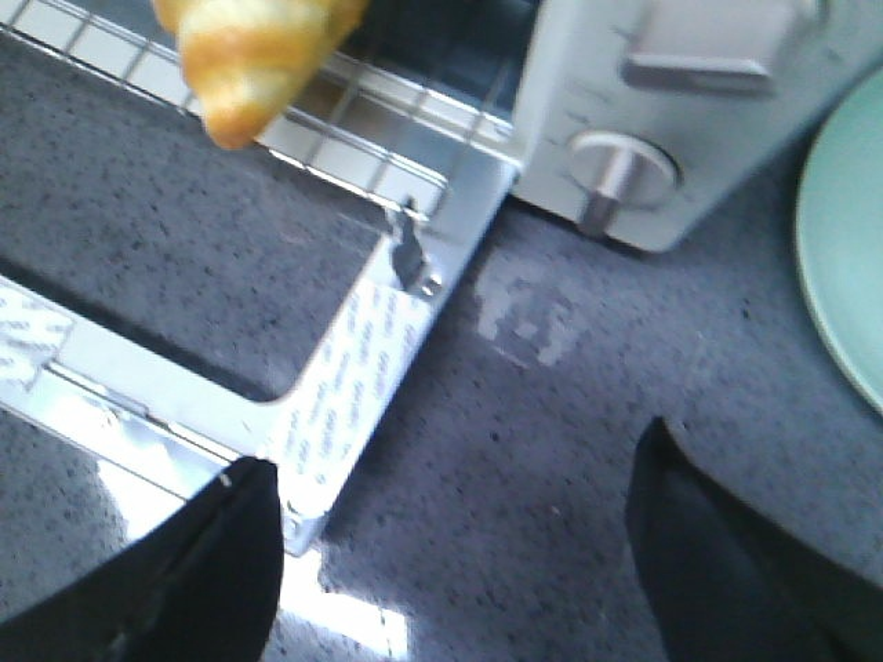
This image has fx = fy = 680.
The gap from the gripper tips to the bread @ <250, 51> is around 14.5 centimetres.
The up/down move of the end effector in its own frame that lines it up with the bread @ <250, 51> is 7.3 centimetres up.
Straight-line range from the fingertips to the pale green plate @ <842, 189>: 25.9 centimetres.
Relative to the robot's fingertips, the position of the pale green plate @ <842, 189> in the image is higher.
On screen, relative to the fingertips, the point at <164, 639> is lower.
